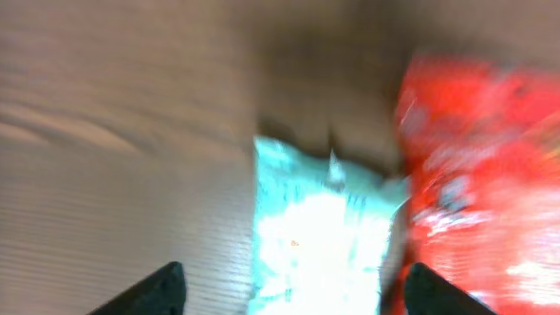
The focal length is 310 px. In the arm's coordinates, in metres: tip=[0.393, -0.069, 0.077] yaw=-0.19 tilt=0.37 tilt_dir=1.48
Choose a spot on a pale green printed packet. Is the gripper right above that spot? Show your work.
Pale green printed packet: at (326, 207)
Going straight down, the gripper lands at: (295, 227)
Error right in the image ≈ 0.015 m
Error up in the image ≈ 0.011 m
Image right, in the arm's axes = (cos(yaw), sin(yaw)) = (cos(-0.19), sin(-0.19)) = (0.982, -0.189)
Image up, in the arm's axes = (-sin(yaw), cos(yaw)) = (0.189, 0.982)
Move = error right × image right + error up × image up = 0.015 × (0.982, -0.189) + 0.011 × (0.189, 0.982) = (0.017, 0.008) m
New position = tip + move = (0.393, -0.069) + (0.017, 0.008) = (0.410, -0.061) m
Length of the move = √(0.017² + 0.008²) = 0.019 m
Lined up (within 0.02 m)? 0.019 < 0.02, so yes
